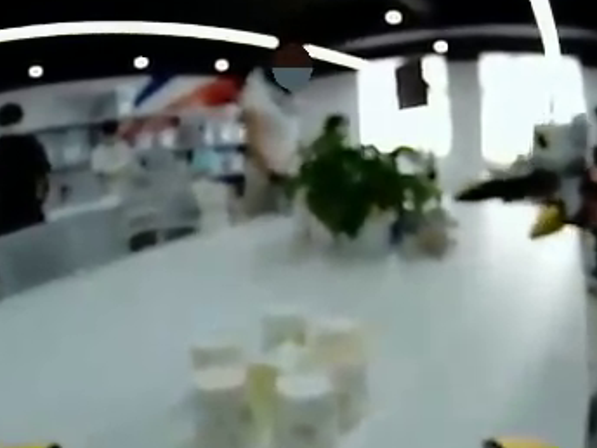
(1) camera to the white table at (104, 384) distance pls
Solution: 42.0 cm
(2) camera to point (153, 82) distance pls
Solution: 488.1 cm
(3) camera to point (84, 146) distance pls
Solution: 428.3 cm
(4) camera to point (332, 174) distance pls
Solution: 87.5 cm
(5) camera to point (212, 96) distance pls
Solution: 546.4 cm
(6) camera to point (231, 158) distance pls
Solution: 546.7 cm
